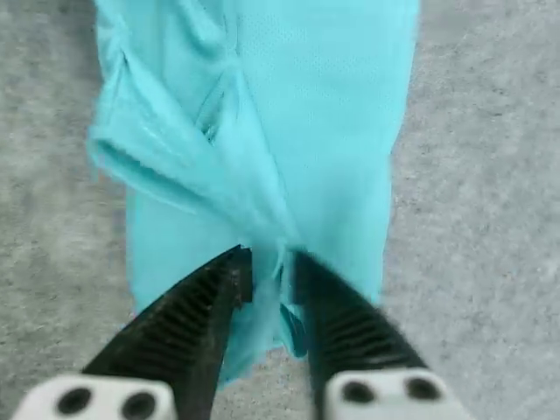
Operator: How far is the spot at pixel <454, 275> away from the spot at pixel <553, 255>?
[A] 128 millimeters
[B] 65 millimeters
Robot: [B]
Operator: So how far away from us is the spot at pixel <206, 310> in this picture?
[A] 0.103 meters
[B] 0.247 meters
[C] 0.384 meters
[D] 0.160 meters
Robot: [A]
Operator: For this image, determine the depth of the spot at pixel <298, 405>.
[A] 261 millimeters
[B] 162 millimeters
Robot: [A]
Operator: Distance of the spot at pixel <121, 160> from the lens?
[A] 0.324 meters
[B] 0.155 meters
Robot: [B]
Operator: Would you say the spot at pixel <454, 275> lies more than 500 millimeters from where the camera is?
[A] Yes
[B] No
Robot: [B]
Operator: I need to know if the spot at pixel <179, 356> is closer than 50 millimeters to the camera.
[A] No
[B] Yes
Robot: [A]
